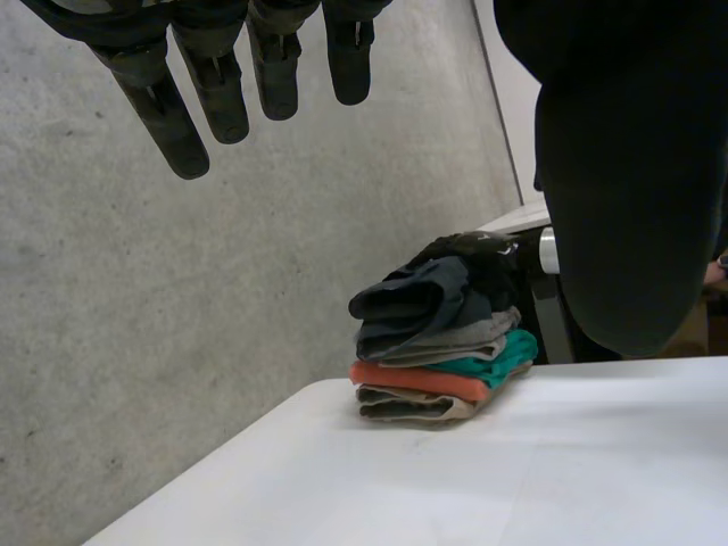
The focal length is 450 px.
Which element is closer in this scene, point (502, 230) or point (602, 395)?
point (602, 395)

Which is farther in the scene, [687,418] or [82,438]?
[82,438]

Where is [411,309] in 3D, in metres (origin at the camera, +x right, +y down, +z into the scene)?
(0.063, 0.045, 0.609)

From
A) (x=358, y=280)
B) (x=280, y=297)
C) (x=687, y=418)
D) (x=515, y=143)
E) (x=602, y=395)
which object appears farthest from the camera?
(x=515, y=143)

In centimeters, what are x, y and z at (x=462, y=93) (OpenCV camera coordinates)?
(47.3, -89.1, 216.3)

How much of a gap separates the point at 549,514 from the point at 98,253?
69.0 centimetres

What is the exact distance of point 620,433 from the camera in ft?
1.586

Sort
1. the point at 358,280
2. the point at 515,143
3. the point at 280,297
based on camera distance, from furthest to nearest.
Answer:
the point at 515,143 > the point at 358,280 > the point at 280,297

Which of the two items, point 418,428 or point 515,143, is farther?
point 515,143

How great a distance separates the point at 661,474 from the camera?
0.407 m

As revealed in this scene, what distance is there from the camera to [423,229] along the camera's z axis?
62.57 inches

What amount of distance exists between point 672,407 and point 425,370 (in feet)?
0.959

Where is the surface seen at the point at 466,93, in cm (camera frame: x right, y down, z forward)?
(50.6, -91.2, 221.4)

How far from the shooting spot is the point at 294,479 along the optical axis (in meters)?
0.599

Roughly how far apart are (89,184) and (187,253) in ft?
0.619

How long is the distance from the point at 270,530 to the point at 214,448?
325mm

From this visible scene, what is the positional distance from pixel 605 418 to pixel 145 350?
0.667 m

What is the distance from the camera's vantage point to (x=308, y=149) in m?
1.141

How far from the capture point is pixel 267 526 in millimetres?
509

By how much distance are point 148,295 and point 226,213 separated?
0.783 feet

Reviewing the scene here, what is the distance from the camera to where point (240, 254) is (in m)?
0.907

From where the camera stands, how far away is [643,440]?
0.461 m

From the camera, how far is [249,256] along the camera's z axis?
0.925m
